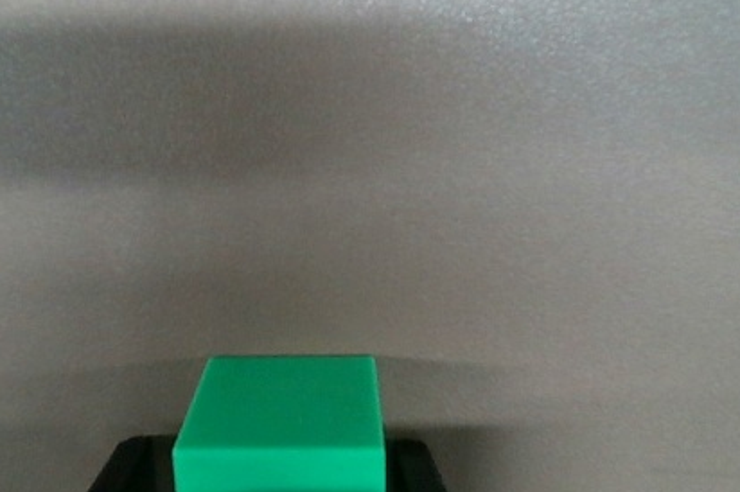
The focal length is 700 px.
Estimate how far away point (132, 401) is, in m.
0.150
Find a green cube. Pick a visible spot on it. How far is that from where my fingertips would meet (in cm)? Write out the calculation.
Where the fingertips would meet: pixel (272, 471), depth ≈ 16.4 cm
Green cube: pixel (281, 449), depth ≈ 11.8 cm
Forward = object depth - fingertip depth = 11.8 - 16.4 = -4.6 cm
Right of the fingertips ≈ 0.4 cm
Down from the fingertips ≈ -2.0 cm
Distance = sqrt(forward^2 + right^2 + down^2) = sqrt((-4.6)^2 + 0.4^2 + (-2.0)^2) = 5.0 cm
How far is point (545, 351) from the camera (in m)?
0.144
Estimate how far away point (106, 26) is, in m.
0.129
